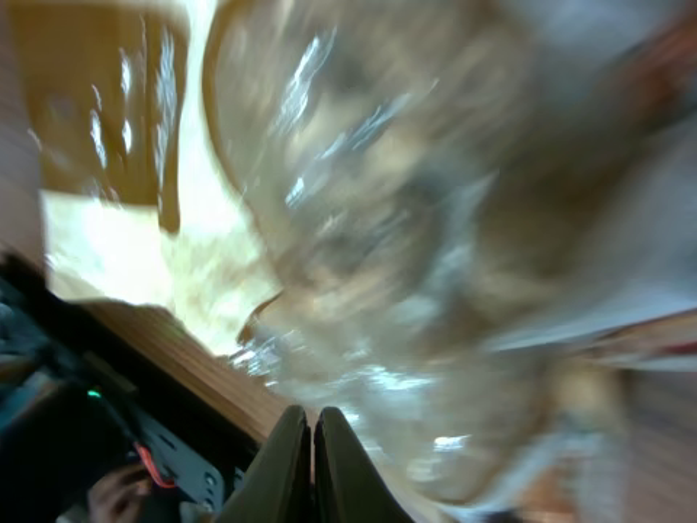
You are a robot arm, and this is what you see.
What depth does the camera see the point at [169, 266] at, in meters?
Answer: About 0.217 meters from the camera.
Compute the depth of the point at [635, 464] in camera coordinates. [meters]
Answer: 0.149 meters or so.
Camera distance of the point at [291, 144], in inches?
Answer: About 5.9 inches from the camera.
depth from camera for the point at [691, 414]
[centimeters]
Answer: Its depth is about 13.3 centimeters.
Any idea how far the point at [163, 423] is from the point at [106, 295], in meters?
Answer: Close to 0.084 meters.
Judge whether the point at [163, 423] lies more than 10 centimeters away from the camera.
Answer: Yes
